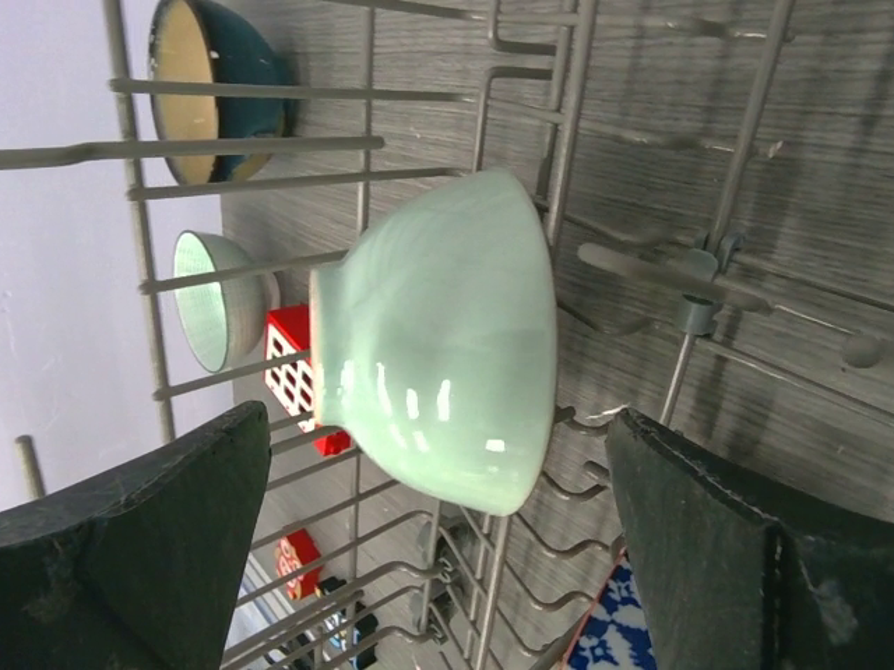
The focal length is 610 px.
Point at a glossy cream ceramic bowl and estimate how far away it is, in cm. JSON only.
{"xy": [433, 303], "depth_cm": 16.5}
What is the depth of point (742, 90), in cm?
19.4
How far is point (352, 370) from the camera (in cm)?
17.8
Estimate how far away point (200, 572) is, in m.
0.106
